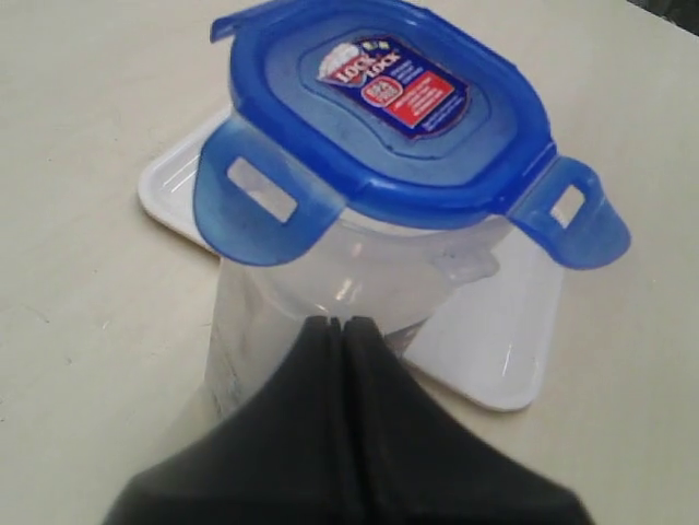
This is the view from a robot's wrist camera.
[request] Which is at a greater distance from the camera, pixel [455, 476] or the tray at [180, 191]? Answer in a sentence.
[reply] Out of pixel [455, 476] and the tray at [180, 191], the one further from the camera is the tray at [180, 191].
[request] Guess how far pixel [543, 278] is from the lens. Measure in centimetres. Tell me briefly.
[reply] From the lens, pixel [543, 278] is about 36.1 centimeters away.
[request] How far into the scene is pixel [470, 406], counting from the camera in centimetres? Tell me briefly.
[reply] Pixel [470, 406] lies at roughly 28.6 centimeters from the camera.
